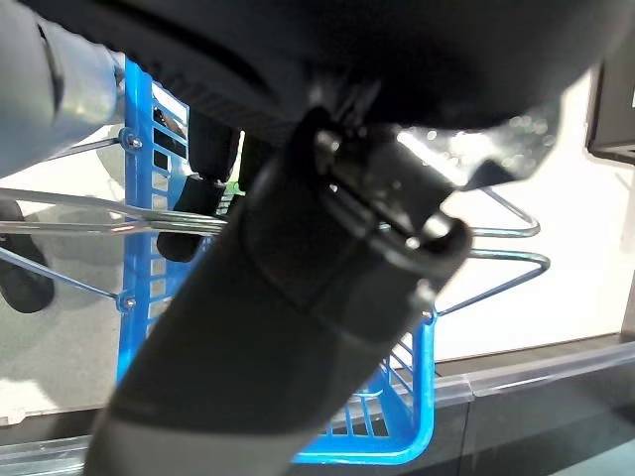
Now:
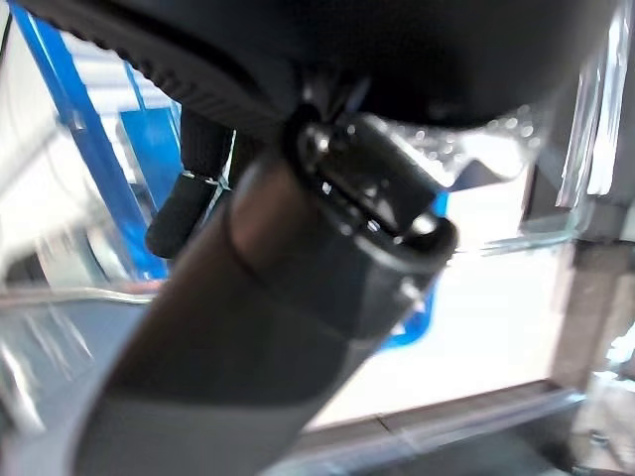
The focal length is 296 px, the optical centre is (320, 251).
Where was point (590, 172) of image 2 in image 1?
out of view
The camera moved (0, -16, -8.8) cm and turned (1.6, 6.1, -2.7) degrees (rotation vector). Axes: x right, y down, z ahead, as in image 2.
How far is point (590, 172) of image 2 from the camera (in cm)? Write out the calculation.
Same point in image 1: out of view, so can't triangulate
Depth by eye: about 81.4 cm
